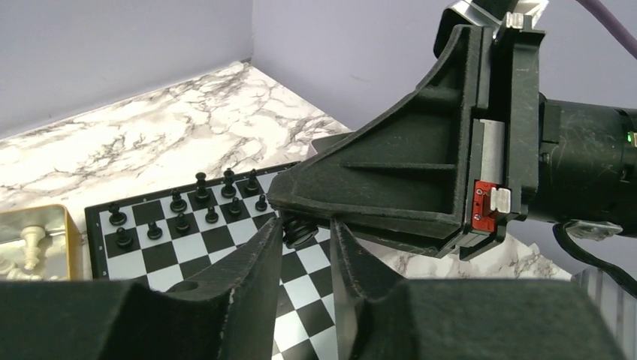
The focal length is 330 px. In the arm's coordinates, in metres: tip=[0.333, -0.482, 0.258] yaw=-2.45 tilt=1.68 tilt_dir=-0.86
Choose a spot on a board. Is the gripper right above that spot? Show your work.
Board: pixel (162, 260)
Going straight down, the gripper lands at: (305, 224)
Offset right in the picture ≈ -0.119 m
Offset up in the picture ≈ 0.101 m, after correcting for the viewing angle (in raw pixels, the point is below the landing spot)
Picture right, in the arm's axes = (cos(yaw), sin(yaw)) = (cos(-2.45), sin(-2.45)) = (-0.770, -0.638)
Picture up, in the arm's axes = (-sin(yaw), cos(yaw)) = (0.638, -0.770)
Move = offset right × picture right + offset up × picture up = -0.119 × (-0.770, -0.638) + 0.101 × (0.638, -0.770) = (0.156, -0.002) m
Target = tip + move = (0.333, -0.482) + (0.156, -0.002) = (0.489, -0.484) m
Length of the move = √(0.156² + (-0.002)²) = 0.156 m
Lined up (within 0.02 m)? 0.156 ≥ 0.02, so no
